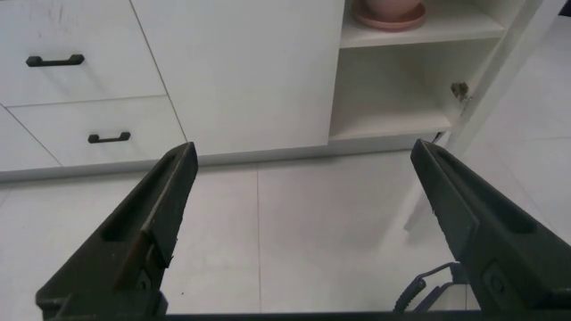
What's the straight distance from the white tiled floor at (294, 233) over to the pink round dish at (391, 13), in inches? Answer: roughly 23.3 inches
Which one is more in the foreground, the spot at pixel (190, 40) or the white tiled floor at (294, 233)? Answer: The spot at pixel (190, 40) is nearer.
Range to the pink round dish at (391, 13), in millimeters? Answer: It's about 654 millimeters away.
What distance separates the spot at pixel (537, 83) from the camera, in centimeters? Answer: Its depth is about 121.3 centimeters.
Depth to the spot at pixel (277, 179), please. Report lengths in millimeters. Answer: Looks like 912 millimeters.
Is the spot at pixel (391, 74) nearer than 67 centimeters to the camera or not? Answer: no
